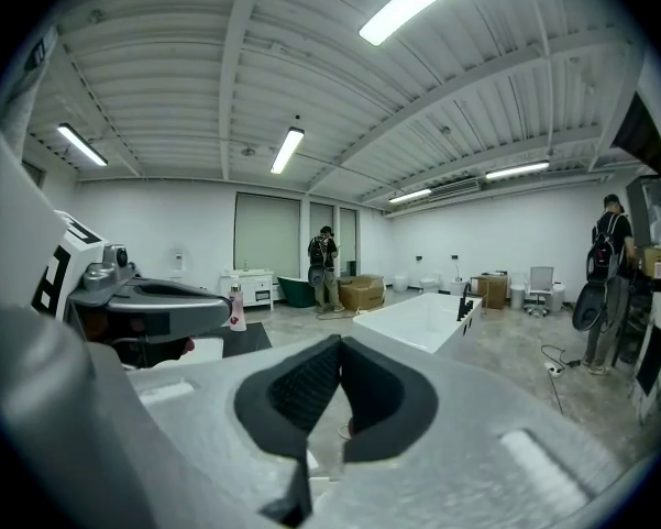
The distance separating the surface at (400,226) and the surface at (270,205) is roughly 421 cm.
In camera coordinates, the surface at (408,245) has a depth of 517 cm.
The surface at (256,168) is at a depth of 299 cm.
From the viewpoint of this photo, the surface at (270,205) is 381 cm away.
